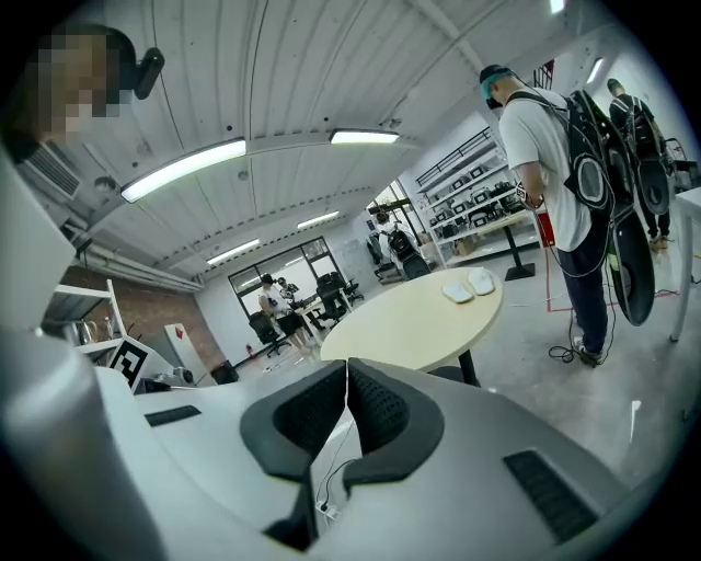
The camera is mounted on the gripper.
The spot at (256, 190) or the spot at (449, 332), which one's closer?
spot at (449, 332)
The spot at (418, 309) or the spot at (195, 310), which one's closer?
spot at (418, 309)
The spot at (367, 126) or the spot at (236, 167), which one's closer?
spot at (236, 167)
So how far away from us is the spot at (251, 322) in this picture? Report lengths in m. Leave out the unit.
3.78
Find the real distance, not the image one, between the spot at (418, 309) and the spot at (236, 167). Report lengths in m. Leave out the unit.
2.58
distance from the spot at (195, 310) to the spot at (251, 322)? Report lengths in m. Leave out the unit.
1.80
